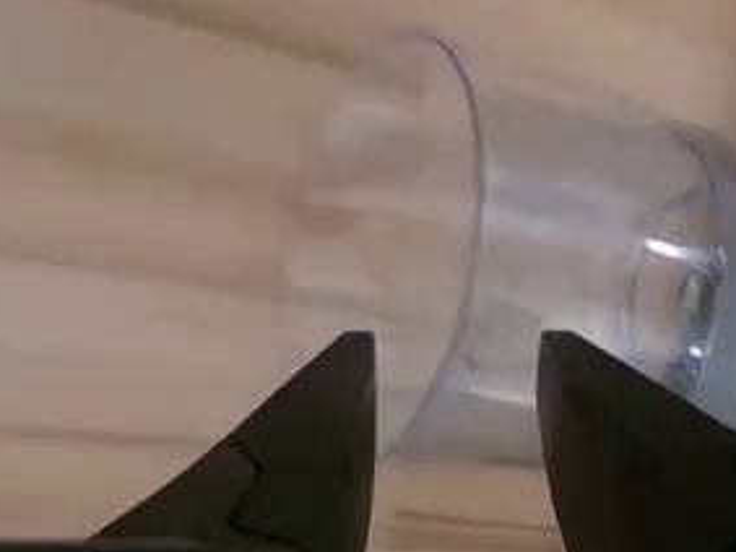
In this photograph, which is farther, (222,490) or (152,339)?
(152,339)

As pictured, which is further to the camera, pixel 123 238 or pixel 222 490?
pixel 123 238

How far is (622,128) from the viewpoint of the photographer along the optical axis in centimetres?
18.4

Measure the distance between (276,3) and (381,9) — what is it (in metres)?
0.021

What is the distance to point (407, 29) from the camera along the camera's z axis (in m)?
0.164

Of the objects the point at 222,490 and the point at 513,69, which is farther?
the point at 513,69

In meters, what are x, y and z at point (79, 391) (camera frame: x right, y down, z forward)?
(-0.059, 0.023, 0.175)

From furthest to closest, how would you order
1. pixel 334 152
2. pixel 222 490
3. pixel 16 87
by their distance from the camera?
pixel 334 152
pixel 16 87
pixel 222 490

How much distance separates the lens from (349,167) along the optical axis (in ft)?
0.565

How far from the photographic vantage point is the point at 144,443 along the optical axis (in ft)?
0.601

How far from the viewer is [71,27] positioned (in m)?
0.148

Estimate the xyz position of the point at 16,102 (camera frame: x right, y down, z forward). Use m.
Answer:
(-0.063, -0.031, 0.151)

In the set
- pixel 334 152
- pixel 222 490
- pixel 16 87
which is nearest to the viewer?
pixel 222 490

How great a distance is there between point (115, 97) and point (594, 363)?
10.3cm

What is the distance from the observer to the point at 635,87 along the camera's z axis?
0.183 metres

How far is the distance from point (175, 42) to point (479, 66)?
2.42 inches

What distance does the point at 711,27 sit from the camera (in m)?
0.182

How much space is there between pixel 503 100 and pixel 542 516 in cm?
11.4

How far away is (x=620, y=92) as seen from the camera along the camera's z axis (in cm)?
18.3

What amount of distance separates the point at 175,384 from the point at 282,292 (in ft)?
0.097

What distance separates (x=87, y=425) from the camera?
0.584 ft

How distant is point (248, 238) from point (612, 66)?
0.087 meters

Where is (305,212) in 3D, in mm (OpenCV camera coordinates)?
(-13, -13, 173)
